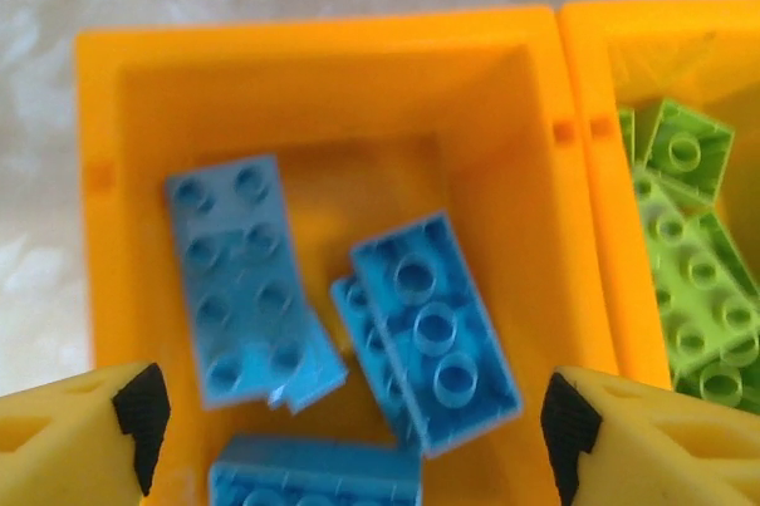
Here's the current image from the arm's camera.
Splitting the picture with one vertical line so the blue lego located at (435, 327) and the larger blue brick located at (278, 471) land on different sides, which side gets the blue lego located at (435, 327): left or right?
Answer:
Right
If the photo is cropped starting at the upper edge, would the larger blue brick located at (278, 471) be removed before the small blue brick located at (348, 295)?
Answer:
No
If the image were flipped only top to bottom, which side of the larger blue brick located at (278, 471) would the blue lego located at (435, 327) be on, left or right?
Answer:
Right
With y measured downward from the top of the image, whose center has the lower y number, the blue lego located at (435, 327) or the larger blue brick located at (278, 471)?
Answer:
The blue lego
